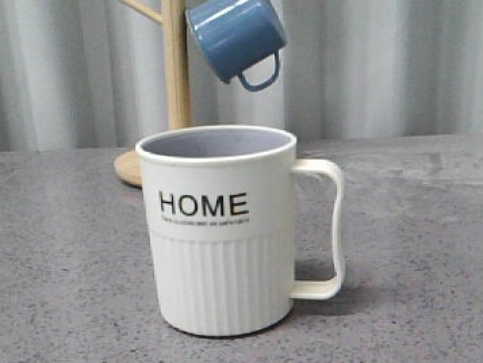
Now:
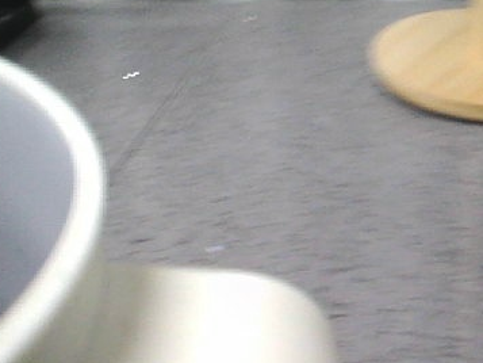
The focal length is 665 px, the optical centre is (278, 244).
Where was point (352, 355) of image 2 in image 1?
[76, 266]
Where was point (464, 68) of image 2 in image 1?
hidden
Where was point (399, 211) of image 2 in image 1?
[116, 223]
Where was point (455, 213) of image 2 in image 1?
[145, 221]
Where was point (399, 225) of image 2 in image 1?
[114, 227]
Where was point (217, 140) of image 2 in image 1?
[15, 206]
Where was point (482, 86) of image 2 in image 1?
hidden
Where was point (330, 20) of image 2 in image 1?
[98, 156]
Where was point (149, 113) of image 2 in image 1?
out of view
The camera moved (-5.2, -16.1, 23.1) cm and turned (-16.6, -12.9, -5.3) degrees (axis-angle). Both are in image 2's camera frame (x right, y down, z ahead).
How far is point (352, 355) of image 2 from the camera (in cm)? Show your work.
In image 1: (76, 266)
Lens distortion: small
Corrected for the turn = (76, 266) rotated by (16.6, 12.9, 5.3) degrees = (236, 60)
Disparity in y = 60 − 355 = -295 px
Pixels from centre = 60 − 244 = -184 px
Depth = (focal length × move down − pixels from centre × move ahead) ÷ disparity = (665 × (-16.1) − (-184) × 23.1) ÷ (-295) = (-10706.5 − (-4250.4)) ÷ (-295) = -6456.1 ÷ (-295) = 21.9 cm
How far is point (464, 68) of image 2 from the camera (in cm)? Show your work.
In image 1: hidden, so can't triangulate
Depth by eye ≈ 36.4 cm
